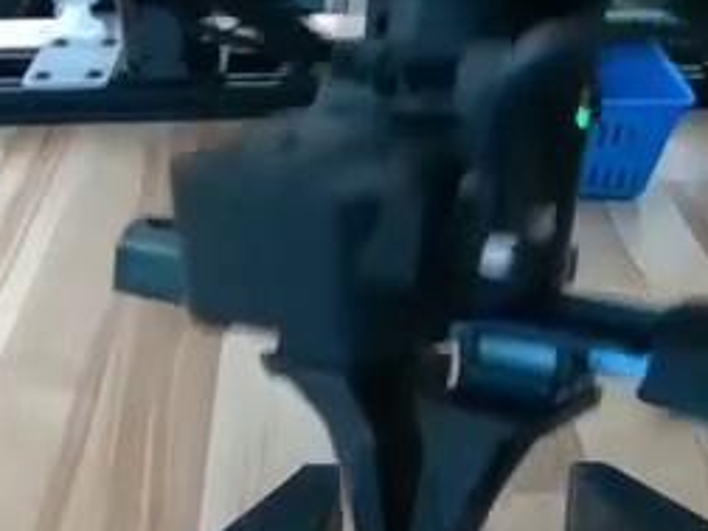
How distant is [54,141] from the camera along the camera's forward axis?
526 millimetres

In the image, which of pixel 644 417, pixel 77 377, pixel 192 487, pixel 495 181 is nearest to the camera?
pixel 495 181

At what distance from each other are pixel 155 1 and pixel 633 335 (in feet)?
1.342

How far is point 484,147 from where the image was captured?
17.5 centimetres

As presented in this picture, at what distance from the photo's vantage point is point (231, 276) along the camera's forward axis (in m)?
0.171

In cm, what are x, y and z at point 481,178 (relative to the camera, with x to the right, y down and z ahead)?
(2.4, -1.6, 17.3)

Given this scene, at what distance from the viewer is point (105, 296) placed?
0.397 m

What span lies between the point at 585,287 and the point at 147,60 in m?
0.293

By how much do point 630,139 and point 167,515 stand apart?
0.278 meters

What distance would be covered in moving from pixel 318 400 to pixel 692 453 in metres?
0.158

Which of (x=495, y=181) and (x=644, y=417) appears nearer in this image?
(x=495, y=181)

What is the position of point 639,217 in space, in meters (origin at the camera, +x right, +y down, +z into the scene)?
(0.140, -0.023, 0.446)

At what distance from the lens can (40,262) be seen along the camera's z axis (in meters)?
0.422

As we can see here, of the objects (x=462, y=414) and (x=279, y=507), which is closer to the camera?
(x=279, y=507)

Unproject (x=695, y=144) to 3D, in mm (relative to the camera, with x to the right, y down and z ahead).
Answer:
(193, -68, 515)

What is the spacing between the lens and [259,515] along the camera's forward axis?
86 millimetres

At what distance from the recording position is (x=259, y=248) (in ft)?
0.542

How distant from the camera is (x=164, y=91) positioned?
0.540 metres

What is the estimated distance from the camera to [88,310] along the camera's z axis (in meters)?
0.389

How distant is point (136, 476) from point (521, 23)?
198mm

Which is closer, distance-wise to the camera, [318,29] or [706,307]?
[706,307]

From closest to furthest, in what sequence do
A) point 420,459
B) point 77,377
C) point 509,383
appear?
point 509,383
point 420,459
point 77,377

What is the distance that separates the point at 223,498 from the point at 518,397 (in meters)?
0.136
